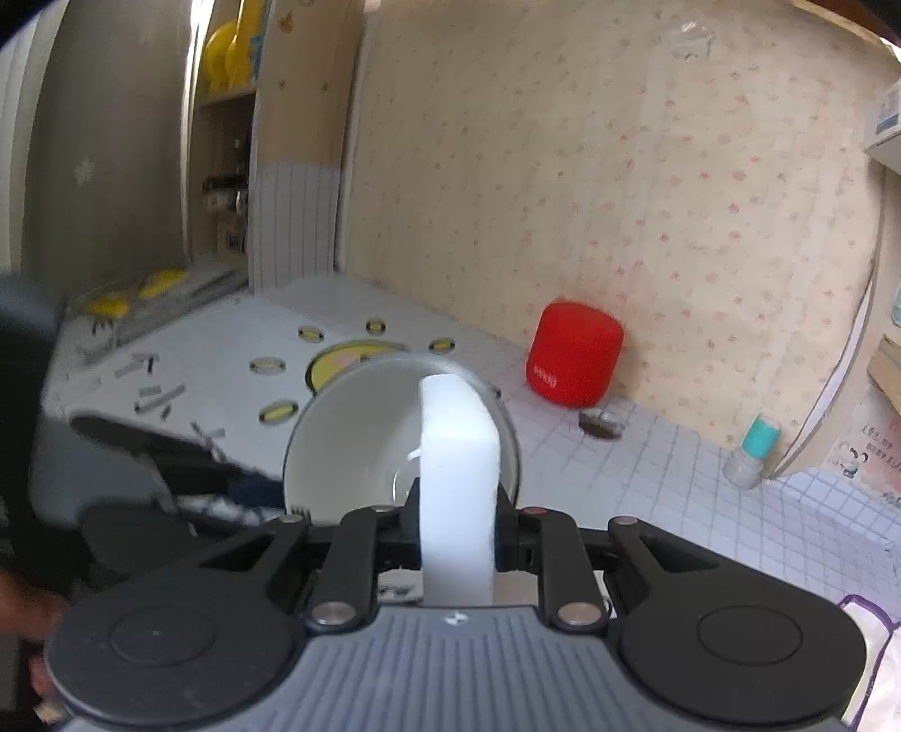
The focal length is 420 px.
### I need the width of the red speaker seen at (577, 344). Use cm. Leave out the unit.
7.7

### what is distance of the red speaker seen at (577, 344) to the camera
Use cm. Leave out the unit.
34.2

